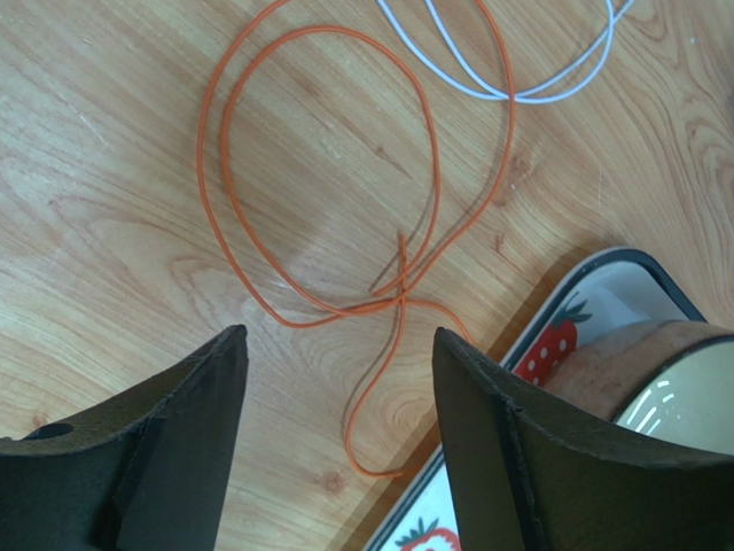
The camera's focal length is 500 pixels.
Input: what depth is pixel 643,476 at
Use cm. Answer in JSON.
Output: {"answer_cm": 4.6}
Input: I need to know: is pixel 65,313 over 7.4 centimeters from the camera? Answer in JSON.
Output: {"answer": true}
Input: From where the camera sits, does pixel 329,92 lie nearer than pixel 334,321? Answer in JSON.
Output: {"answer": true}
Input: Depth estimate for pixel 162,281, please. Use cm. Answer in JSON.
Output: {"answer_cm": 18.2}
